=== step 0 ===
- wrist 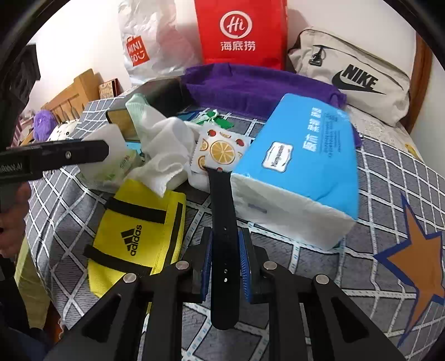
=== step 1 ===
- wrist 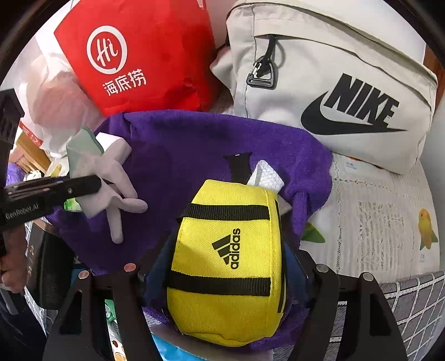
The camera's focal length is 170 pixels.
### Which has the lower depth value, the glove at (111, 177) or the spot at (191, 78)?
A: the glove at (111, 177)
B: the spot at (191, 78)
A: the glove at (111, 177)

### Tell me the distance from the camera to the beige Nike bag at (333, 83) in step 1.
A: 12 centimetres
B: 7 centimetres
A: 12 centimetres

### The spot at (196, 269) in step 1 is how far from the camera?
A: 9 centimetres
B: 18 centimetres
A: 9 centimetres

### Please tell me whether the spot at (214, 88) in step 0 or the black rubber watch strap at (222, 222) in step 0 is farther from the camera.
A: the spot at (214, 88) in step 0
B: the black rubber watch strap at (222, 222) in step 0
A: the spot at (214, 88) in step 0

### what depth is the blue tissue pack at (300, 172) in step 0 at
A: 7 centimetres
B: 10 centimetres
B: 10 centimetres

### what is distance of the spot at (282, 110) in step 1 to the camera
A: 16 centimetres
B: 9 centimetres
A: 16 centimetres

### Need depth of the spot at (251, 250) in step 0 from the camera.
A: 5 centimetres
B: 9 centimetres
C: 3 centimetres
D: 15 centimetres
B: 9 centimetres

